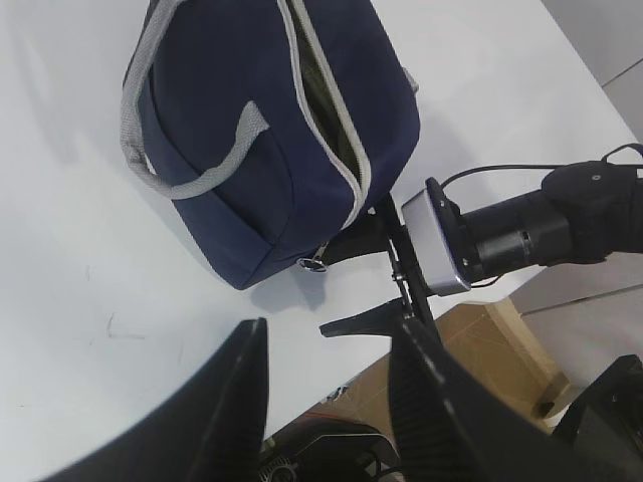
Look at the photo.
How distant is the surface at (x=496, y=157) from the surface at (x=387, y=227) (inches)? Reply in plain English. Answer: The distance of the surface at (x=387, y=227) from the surface at (x=496, y=157) is about 13.8 inches.
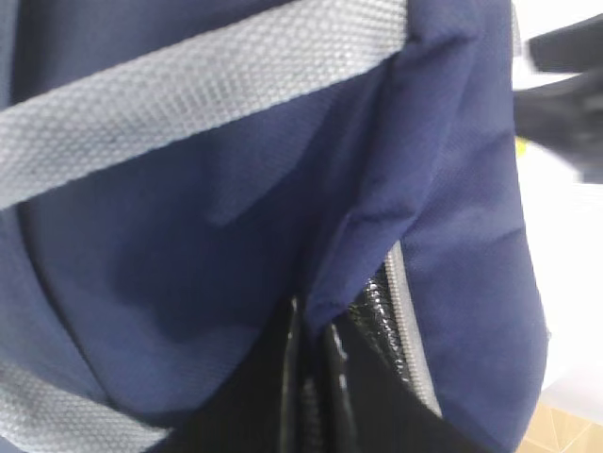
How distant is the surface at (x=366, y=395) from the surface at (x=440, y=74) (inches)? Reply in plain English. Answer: The distance of the surface at (x=440, y=74) from the surface at (x=366, y=395) is about 2.9 inches.
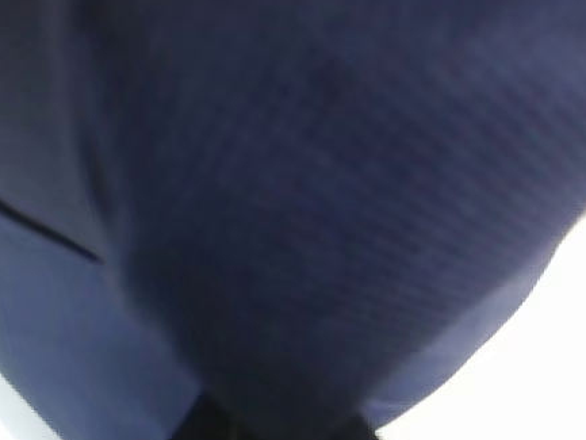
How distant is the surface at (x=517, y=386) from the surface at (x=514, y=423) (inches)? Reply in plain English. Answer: The distance of the surface at (x=514, y=423) from the surface at (x=517, y=386) is about 0.6 inches.
